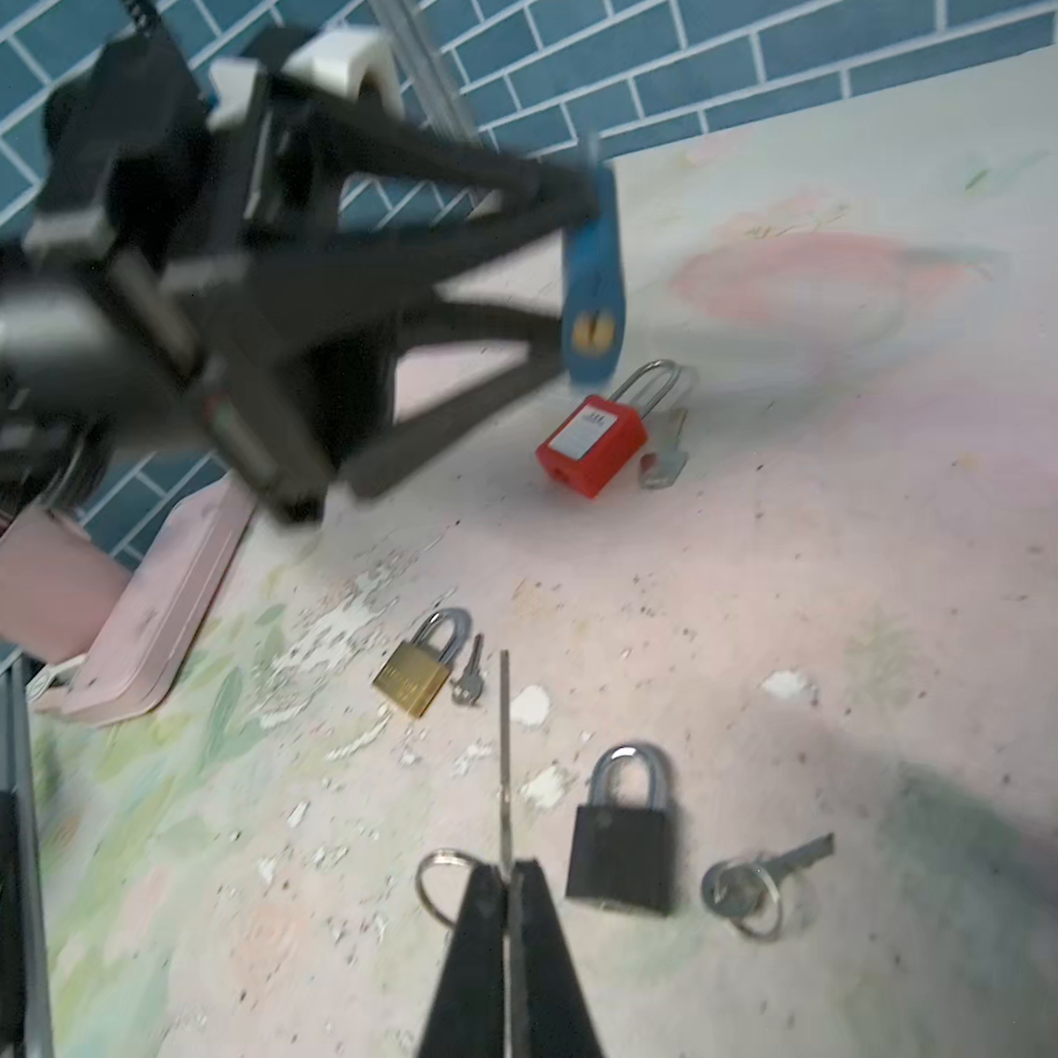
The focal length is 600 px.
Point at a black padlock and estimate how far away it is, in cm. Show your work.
Position in the image: (622, 839)
Edges: (576, 820), (673, 831)
Size in pixels = sqrt((673 - 576)^2 + (831 - 820)^2) = 98 px
Real size: about 3.2 cm
Distance from the camera = focal length * real size / size in pixels = 600 * 3.2 / 98 = 19.6 cm
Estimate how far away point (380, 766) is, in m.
0.278
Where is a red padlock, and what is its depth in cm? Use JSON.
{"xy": [599, 438], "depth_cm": 30.5}
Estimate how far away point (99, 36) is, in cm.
51.8
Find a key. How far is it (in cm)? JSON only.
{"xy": [470, 685], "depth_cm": 27.7}
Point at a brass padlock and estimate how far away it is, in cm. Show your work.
Position in the image: (411, 677)
Edges: (394, 702), (461, 609)
Size in pixels = sqrt((461 - 394)^2 + (702 - 609)^2) = 115 px
Real size: about 5.4 cm
Distance from the camera = focal length * real size / size in pixels = 600 * 5.4 / 115 = 28.2 cm
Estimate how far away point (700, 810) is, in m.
0.198
